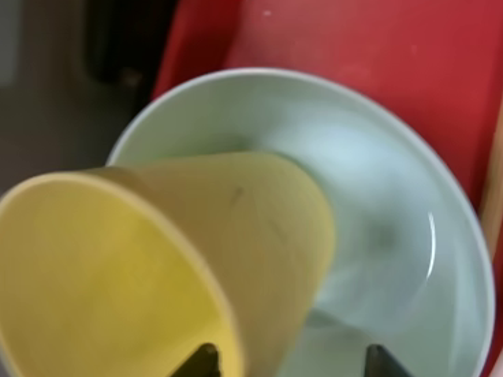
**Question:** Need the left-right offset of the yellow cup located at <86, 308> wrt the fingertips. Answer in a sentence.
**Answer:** The TCP must translate sideways to align with the yellow cup located at <86, 308>, by 5.2 cm left.

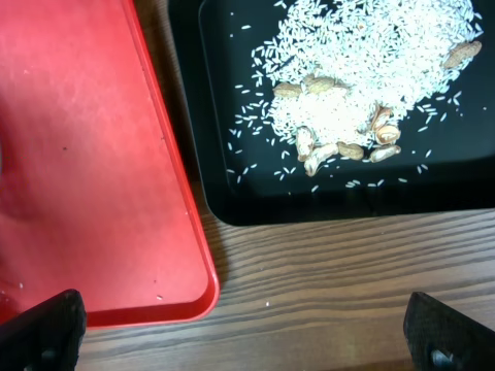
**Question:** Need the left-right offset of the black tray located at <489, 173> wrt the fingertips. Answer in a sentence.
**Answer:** The TCP must translate sideways to align with the black tray located at <489, 173>, by 19.2 cm right.

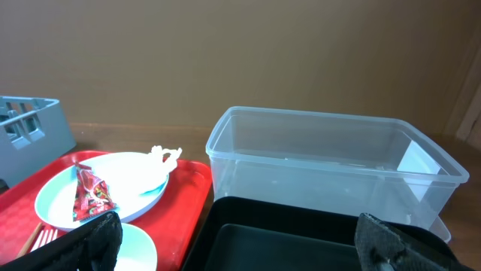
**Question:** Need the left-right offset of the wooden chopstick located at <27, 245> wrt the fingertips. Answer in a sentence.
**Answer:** The TCP must translate sideways to align with the wooden chopstick located at <27, 245>, by 25.7 cm left.

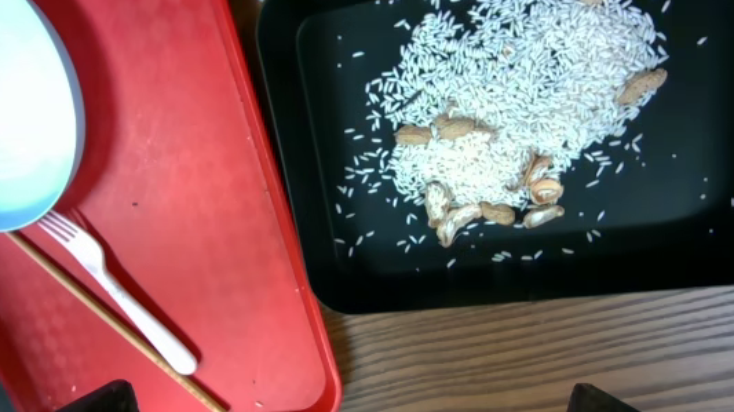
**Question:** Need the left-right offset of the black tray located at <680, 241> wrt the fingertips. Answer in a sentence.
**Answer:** The TCP must translate sideways to align with the black tray located at <680, 241>, by 19.5 cm right.

